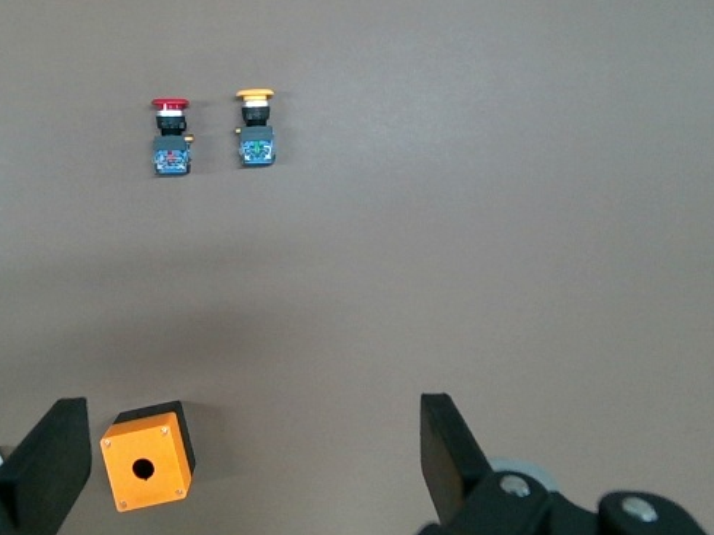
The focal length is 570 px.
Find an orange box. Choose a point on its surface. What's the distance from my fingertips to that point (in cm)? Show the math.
Where the fingertips would meet: at (254, 405), depth ≈ 16.4 cm
Orange box: at (147, 452), depth ≈ 56.0 cm
Forward = object depth - fingertip depth = 56.0 - 16.4 = 39.6 cm
Right of the fingertips ≈ -13.3 cm
Down from the fingertips ≈ 19.2 cm
Straight-line distance = √(forward² + right² + down²) = √(39.6² + (-13.3)² + 19.2²) = 46.0 cm
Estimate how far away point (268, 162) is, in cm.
58.1
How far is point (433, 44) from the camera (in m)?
0.598
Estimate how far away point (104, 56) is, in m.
0.597
